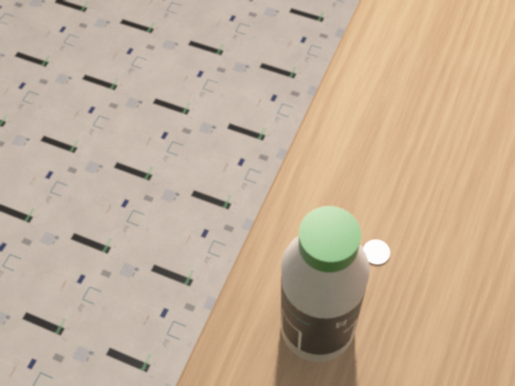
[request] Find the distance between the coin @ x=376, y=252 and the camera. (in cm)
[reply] 49.1cm
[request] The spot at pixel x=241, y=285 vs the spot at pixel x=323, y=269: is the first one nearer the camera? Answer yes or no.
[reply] no
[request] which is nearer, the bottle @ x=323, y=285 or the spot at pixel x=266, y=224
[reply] the bottle @ x=323, y=285
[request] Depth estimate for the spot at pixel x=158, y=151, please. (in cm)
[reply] 136.6cm
